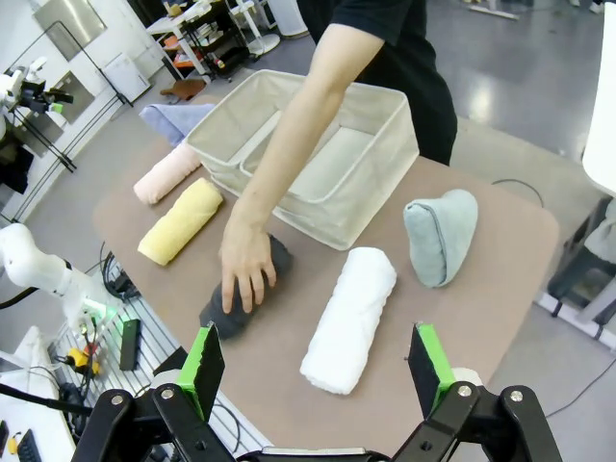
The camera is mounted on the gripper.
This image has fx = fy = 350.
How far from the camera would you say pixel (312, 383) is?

0.527m

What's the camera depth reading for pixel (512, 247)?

0.521m

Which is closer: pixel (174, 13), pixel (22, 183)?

pixel (174, 13)

